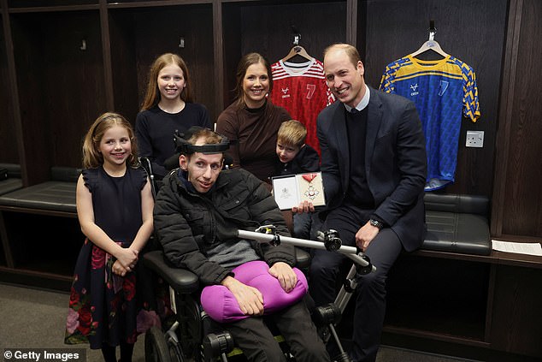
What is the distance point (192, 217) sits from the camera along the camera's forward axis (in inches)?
77.8

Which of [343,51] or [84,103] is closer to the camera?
[343,51]

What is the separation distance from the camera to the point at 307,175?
94.1 inches

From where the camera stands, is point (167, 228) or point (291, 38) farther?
point (291, 38)

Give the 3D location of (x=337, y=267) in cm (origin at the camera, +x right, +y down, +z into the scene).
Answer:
(30, 39, 232)

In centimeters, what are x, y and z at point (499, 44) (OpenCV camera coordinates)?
(131, -78, 291)

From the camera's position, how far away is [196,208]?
199 cm

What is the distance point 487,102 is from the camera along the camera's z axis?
9.72 ft

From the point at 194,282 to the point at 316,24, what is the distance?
83.3 inches

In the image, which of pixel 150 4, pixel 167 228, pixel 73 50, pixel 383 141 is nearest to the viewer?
pixel 167 228

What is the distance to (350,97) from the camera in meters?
2.29

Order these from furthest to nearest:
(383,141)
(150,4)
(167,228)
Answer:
(150,4) → (383,141) → (167,228)

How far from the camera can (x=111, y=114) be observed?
2.30m

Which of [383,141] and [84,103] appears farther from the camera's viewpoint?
[84,103]

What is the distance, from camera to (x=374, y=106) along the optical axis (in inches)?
91.2

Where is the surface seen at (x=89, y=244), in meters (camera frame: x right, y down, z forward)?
(-0.80, 0.28, 2.25)

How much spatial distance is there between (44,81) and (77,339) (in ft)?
7.55

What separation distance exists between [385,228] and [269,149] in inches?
30.7

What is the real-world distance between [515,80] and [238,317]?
74.2 inches

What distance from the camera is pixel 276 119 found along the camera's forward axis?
2777 millimetres

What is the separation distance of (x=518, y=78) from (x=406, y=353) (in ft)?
5.04

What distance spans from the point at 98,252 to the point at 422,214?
1.48 metres

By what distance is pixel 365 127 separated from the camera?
2355 millimetres
